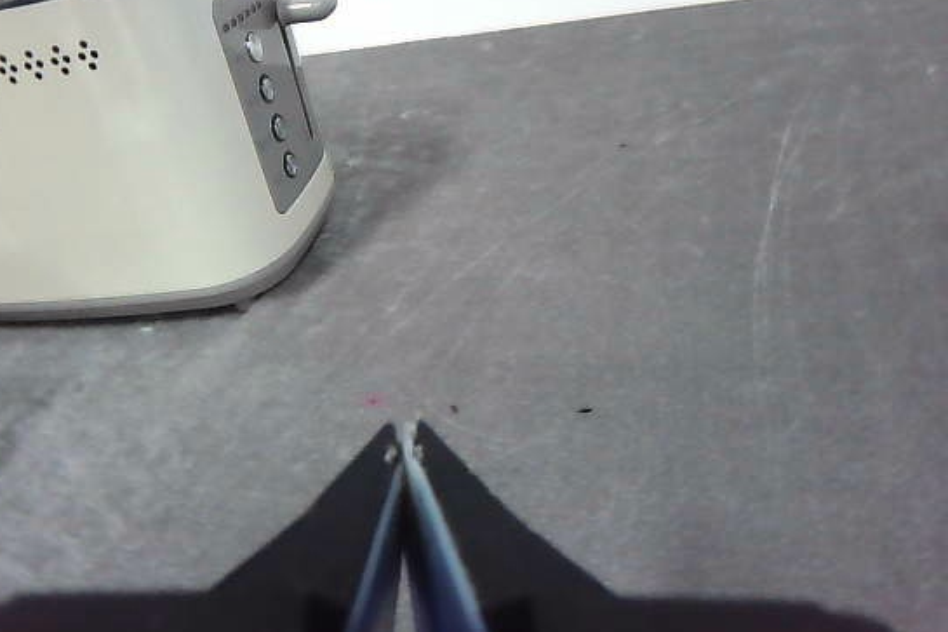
Check whether the toaster sits less than 10 centimeters away from the jaw tips.
Answer:
no
Check whether the button near column 254, row 46 sits less than 10 centimeters away from the jaw tips.
Answer:
no
